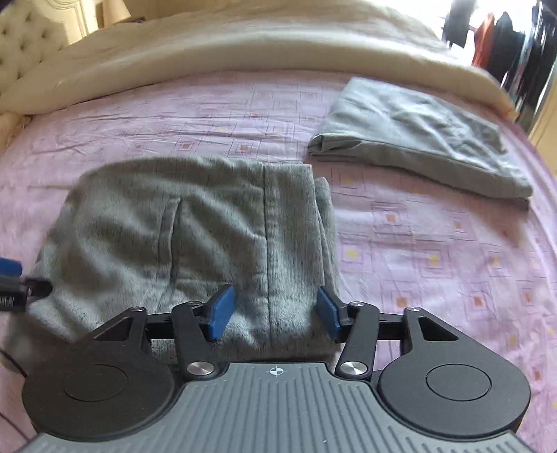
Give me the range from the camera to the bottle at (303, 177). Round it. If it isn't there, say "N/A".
N/A

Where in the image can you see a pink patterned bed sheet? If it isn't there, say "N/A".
(435, 265)

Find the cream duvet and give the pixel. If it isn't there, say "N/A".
(244, 48)

